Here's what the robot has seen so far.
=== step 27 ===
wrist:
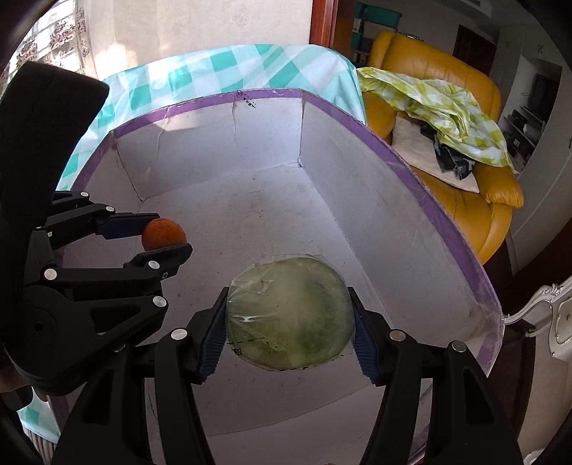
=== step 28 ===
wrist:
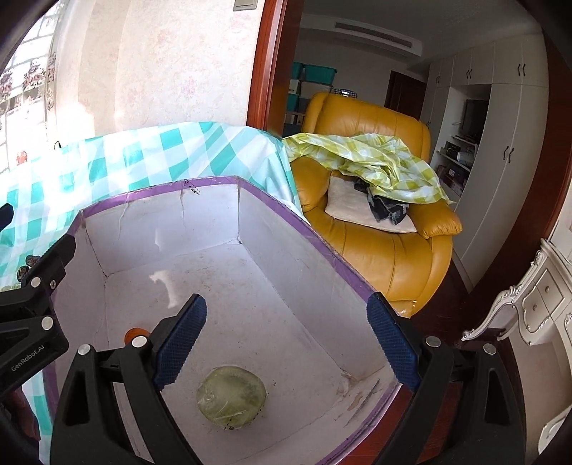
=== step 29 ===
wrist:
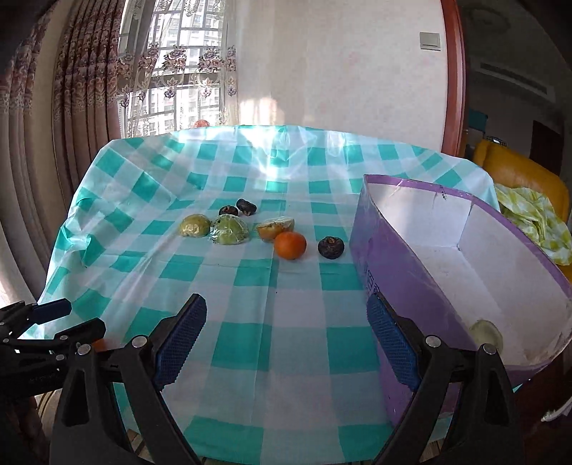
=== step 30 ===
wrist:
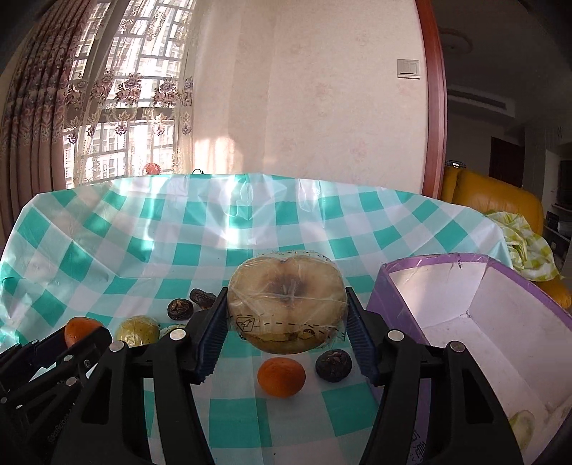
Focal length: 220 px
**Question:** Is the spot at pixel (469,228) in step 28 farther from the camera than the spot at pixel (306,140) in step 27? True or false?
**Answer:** true

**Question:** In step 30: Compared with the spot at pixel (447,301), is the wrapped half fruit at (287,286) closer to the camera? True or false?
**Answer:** true

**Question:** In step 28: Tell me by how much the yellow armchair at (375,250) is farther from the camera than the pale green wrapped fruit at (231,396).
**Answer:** 66.5 centimeters

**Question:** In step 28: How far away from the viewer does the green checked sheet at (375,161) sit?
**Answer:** 92.4 centimeters

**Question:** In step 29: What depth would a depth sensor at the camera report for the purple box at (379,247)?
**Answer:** 19.2 centimeters

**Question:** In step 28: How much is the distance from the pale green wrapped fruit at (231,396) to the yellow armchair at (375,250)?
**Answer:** 77.4 centimeters

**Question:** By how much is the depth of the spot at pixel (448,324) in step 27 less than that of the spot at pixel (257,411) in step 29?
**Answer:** 2.5 centimeters

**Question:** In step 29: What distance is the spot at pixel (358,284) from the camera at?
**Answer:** 27.6 centimeters

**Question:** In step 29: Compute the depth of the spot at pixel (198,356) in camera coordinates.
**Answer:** 18.2 centimeters

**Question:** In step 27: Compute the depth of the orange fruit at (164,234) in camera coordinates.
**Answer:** 14.1 centimeters

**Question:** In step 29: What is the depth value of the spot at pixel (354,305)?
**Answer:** 24.7 centimeters

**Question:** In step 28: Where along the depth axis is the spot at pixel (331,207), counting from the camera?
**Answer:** 91.7 centimeters

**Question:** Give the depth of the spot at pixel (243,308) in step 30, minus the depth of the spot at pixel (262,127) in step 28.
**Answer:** -57.6 centimeters

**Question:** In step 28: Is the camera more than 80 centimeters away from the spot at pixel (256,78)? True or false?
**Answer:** false

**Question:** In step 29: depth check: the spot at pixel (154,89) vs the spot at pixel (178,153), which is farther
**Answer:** the spot at pixel (154,89)

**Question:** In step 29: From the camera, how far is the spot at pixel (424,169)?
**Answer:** 48.0 centimeters

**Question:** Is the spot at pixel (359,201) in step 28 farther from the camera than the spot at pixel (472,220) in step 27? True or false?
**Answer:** true

